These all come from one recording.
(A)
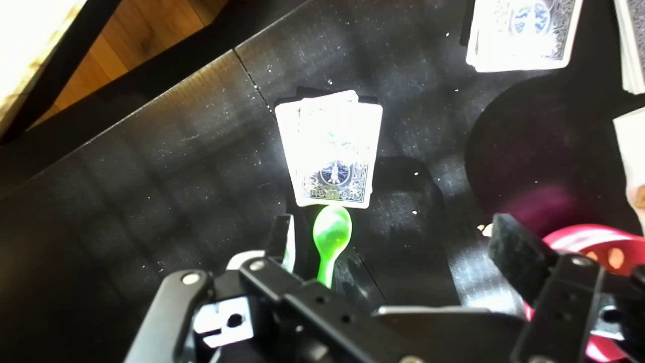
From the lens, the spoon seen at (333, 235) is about 31.2 cm away.
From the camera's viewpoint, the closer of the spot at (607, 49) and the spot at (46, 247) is the spot at (607, 49).
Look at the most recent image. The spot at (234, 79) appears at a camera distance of 28.7 cm.
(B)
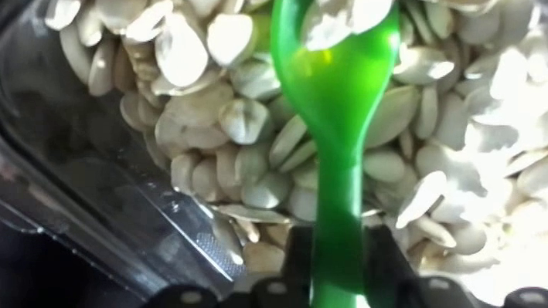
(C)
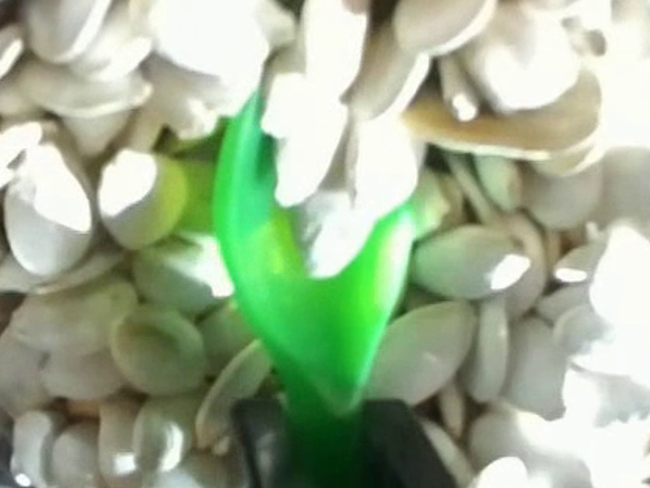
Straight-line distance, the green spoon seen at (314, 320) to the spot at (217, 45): 4.0 cm.
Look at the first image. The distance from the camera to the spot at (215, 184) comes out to 32.2 cm.
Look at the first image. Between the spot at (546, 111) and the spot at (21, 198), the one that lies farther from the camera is the spot at (21, 198).
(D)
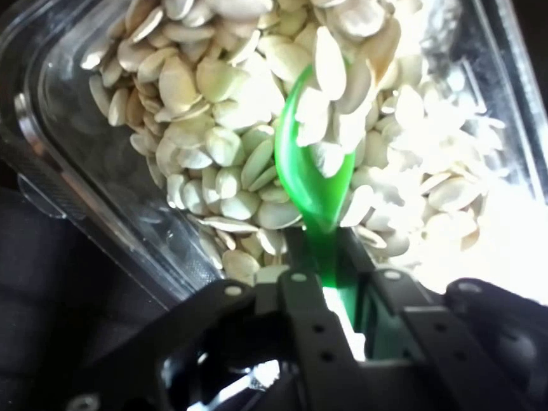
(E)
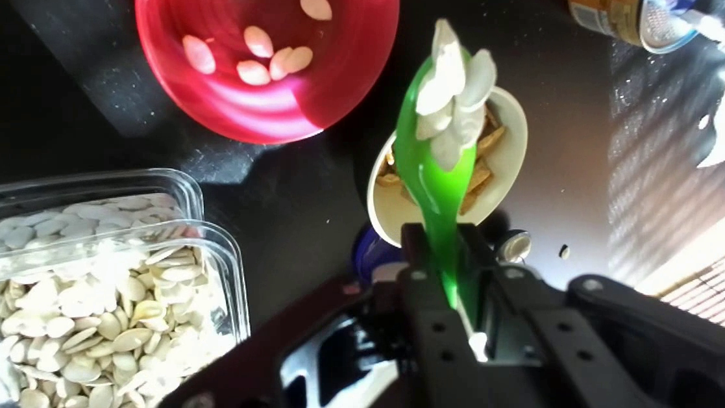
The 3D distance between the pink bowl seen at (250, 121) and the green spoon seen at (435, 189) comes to 12.7 cm.
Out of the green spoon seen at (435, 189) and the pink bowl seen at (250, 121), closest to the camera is the green spoon.
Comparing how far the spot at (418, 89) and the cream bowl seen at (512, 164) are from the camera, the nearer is the spot at (418, 89).
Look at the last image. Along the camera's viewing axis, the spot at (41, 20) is 20.9 cm out.
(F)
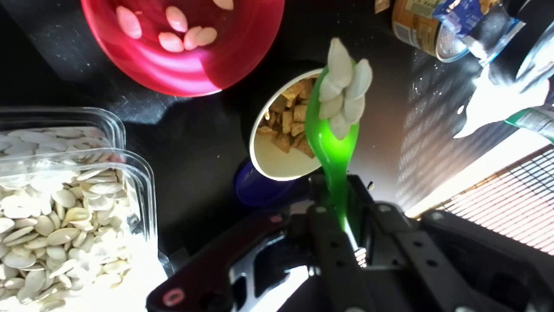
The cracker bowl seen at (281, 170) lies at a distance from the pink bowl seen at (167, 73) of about 13.5 cm.
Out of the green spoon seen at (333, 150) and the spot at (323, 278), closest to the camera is the spot at (323, 278).
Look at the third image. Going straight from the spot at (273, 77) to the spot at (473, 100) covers 2.6 cm.
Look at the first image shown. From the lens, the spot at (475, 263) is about 33.6 cm away.
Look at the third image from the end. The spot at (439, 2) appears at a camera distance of 14.8 cm.
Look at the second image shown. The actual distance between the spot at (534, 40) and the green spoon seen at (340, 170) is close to 5.7 cm.
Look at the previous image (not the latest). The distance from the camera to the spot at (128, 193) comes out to 27.0 cm.
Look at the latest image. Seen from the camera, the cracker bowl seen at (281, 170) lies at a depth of 30.5 cm.
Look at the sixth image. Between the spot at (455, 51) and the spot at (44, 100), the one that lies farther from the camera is the spot at (455, 51).
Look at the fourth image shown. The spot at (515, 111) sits 16.1 cm from the camera.
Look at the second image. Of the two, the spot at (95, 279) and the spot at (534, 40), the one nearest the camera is the spot at (534, 40).
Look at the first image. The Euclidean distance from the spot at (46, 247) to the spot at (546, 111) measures 46.1 cm.
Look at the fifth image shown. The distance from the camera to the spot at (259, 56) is 26.0 cm.
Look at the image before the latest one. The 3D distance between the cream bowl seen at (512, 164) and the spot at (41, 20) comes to 26.7 cm.
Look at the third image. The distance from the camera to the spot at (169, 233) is 15.9 cm.
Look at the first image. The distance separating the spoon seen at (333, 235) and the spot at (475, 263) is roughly 13.5 cm.
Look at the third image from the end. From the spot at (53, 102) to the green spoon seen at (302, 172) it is 8.0 cm.
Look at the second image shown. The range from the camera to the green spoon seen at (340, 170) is 14.5 cm.
